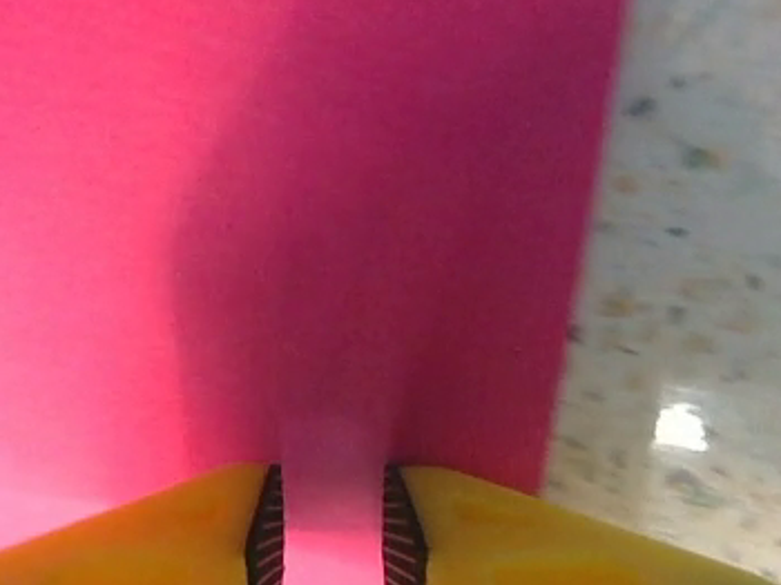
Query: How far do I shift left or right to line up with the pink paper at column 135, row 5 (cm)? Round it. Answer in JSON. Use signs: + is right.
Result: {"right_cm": -2}
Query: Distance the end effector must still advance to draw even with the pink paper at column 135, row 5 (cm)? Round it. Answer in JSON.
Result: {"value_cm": 1}
